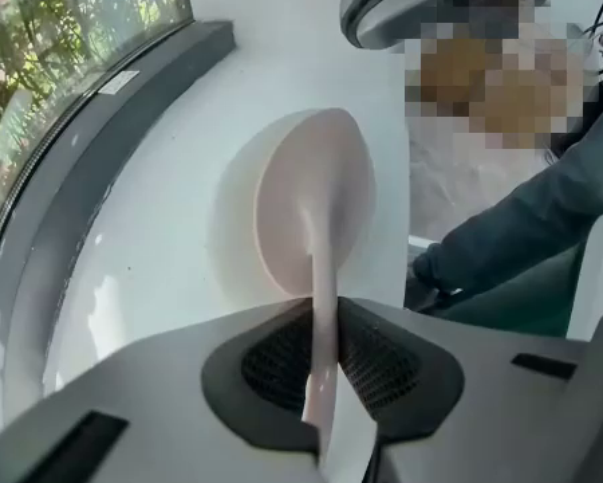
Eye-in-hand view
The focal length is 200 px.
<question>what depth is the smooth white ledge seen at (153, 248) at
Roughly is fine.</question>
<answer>15cm.</answer>
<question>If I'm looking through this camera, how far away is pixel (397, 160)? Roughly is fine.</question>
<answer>18cm.</answer>
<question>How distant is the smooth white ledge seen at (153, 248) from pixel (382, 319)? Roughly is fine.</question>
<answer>17cm.</answer>
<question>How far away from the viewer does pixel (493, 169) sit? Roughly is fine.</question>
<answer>70cm.</answer>
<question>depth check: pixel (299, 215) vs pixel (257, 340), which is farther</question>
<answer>Pixel (299, 215).</answer>
